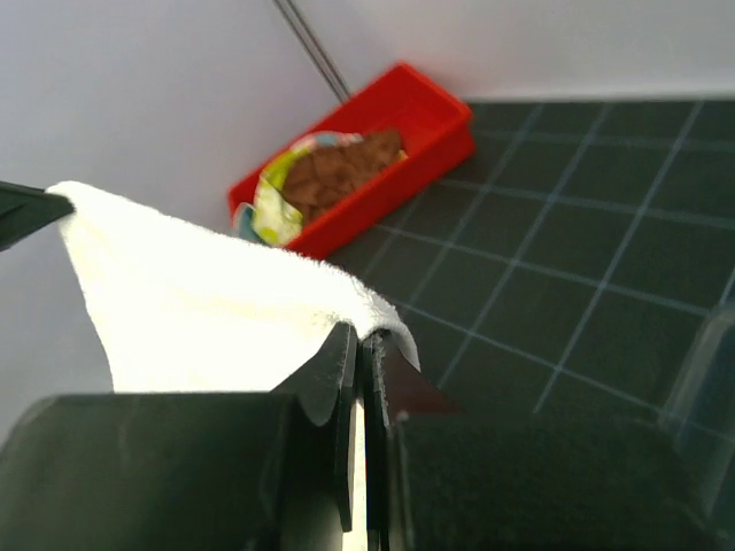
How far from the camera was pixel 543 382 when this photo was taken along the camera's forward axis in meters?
0.464

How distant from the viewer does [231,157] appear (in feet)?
2.940

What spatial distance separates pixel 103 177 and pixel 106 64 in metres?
0.179

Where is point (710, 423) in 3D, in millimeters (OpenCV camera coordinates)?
(287, 125, 374)

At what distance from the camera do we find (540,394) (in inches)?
18.05

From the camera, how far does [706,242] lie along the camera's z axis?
1.507ft

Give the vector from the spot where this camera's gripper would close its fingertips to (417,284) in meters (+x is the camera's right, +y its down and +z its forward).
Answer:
(0.070, -0.005, 0.477)

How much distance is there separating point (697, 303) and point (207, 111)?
0.817m

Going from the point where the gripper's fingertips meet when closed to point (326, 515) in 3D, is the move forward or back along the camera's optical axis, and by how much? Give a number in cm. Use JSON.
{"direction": "back", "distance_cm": 8.7}

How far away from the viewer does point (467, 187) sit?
68.3 centimetres

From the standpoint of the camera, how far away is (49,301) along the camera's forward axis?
74.9 cm

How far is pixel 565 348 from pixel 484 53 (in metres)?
0.507

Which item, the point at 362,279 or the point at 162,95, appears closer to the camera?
the point at 362,279

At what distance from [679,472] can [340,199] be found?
2.408 feet

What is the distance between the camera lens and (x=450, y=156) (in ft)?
2.315

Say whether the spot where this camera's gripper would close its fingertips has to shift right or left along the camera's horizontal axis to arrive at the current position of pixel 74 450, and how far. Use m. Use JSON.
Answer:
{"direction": "left", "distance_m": 0.018}

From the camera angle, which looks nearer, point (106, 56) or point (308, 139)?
point (106, 56)

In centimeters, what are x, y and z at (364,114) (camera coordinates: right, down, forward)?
(-0.9, -31.9, 89.0)

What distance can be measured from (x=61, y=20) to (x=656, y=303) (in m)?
0.883

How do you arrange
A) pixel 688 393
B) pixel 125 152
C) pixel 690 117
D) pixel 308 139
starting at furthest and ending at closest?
pixel 308 139 → pixel 125 152 → pixel 690 117 → pixel 688 393

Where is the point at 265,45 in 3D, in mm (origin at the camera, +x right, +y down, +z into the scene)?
(-204, -453, 880)

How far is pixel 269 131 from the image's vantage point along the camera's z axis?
0.934m

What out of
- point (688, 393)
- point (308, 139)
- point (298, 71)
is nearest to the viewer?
point (688, 393)

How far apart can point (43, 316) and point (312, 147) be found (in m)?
0.552

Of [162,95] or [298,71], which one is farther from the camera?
[298,71]

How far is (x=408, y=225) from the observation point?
703 millimetres

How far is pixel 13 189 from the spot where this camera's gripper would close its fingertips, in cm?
37.4
